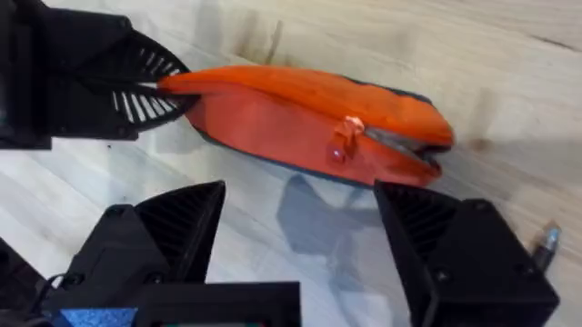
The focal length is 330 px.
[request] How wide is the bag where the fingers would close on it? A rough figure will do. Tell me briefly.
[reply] The bag is roughly 7 centimetres across.
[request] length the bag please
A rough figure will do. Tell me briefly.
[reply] The maximum extent of the bag is roughly 20 centimetres.
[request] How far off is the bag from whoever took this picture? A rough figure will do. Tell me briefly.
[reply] Relative to the camera, the bag sits at a depth of 23 centimetres.
